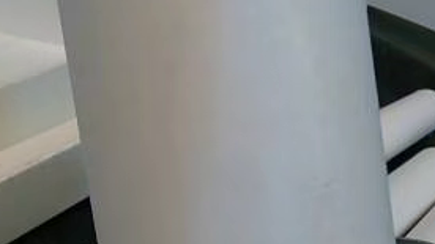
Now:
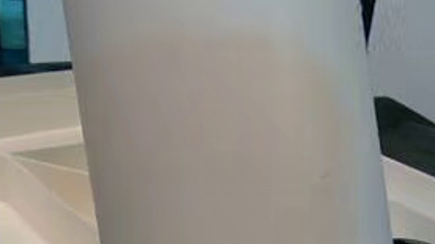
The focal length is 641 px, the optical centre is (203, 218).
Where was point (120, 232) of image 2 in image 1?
moved
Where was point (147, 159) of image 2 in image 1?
moved
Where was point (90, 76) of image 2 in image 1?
moved
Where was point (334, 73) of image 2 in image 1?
moved
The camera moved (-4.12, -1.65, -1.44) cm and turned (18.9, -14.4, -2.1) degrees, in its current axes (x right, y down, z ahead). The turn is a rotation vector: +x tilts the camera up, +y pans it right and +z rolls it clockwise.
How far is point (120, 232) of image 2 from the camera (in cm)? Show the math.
In image 1: it moved, so can't triangulate
Depth by eye: about 7.2 cm
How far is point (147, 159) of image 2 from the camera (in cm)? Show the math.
In image 1: it moved, so can't triangulate
Depth by eye: about 6.9 cm
